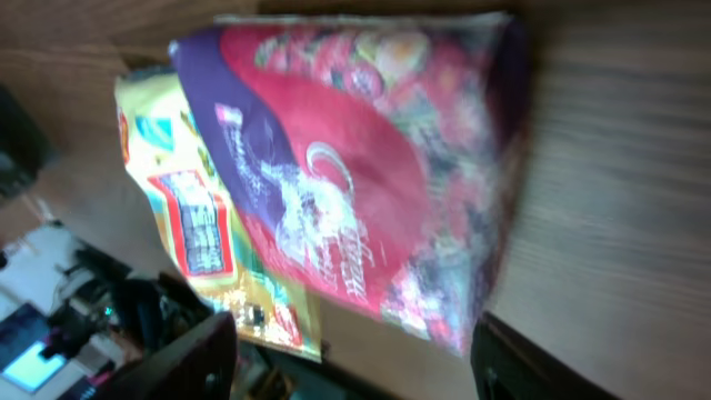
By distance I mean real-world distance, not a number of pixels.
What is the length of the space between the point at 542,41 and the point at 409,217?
0.07m

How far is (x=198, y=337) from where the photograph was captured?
0.249ft

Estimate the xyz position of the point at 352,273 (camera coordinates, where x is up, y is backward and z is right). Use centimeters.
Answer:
(-3.2, -15.3, 0.0)

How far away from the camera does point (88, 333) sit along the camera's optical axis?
2.49 metres

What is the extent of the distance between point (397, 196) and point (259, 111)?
5.3cm

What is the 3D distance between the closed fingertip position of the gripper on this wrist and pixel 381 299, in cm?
6.2

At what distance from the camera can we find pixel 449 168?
9.7 centimetres

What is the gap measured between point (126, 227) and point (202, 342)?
0.55m

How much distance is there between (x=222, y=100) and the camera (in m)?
0.13

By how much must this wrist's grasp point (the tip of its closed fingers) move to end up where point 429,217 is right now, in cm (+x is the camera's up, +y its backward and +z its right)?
(2.9, -1.7, 2.4)

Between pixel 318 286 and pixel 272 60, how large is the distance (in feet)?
0.35

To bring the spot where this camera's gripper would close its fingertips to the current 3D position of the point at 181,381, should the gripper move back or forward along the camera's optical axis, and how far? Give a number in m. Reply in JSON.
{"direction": "back", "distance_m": 0.028}

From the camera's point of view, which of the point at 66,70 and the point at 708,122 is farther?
the point at 66,70

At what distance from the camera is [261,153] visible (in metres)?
0.13

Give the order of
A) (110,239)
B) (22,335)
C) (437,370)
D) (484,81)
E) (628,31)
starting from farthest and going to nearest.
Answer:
(22,335) > (110,239) > (437,370) > (628,31) > (484,81)

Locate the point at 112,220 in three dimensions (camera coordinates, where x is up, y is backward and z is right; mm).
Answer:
(-34, -552, -369)

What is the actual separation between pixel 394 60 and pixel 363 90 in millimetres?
11

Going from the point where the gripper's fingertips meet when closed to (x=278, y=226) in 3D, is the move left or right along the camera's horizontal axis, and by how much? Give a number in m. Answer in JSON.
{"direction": "left", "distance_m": 0.032}

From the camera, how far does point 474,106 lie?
8.4 cm

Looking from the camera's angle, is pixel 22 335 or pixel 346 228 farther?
pixel 22 335

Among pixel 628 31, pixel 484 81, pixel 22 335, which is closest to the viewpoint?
pixel 484 81

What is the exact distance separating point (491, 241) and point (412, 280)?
0.04 m

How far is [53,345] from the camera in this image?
2.45 meters

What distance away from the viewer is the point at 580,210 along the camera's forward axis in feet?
0.47

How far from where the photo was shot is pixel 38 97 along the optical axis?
15.16 inches

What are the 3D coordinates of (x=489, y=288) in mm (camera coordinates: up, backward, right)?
(-33, -134, 51)

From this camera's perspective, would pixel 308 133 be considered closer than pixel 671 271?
Yes
